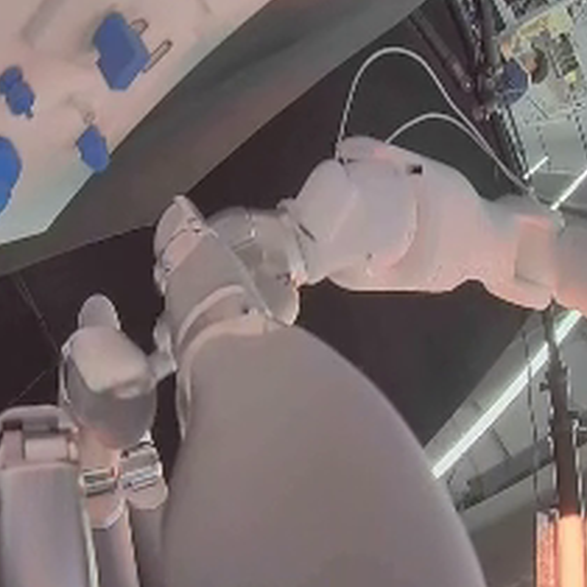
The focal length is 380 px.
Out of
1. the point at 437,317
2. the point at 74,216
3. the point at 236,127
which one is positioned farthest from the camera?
the point at 437,317

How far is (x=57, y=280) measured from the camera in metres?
0.821

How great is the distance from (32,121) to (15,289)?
79.0cm

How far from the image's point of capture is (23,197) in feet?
0.804

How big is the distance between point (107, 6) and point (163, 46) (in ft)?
0.223

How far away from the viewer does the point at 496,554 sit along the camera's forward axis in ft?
8.086

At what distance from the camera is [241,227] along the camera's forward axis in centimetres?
28.8

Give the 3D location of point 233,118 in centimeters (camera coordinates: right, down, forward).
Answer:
(-7.9, -20.3, 52.5)

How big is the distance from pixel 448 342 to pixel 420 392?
17.8 centimetres

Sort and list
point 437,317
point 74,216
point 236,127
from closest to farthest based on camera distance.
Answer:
1. point 74,216
2. point 236,127
3. point 437,317

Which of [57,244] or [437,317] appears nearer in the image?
[57,244]

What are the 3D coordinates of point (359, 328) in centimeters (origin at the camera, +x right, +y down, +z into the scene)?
(20.5, 8.3, 117.9)

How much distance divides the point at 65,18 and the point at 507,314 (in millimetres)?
1612

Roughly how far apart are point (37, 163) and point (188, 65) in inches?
5.29

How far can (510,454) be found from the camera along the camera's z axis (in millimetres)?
3101

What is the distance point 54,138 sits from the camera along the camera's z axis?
0.716ft

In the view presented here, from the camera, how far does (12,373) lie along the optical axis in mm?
707

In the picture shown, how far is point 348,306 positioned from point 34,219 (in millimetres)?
955

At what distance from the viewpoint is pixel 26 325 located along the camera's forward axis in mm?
769

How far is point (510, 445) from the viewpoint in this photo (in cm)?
307.0

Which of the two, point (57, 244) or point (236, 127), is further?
point (236, 127)

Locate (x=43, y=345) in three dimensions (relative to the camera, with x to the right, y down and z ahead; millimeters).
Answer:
(-617, 87, 792)
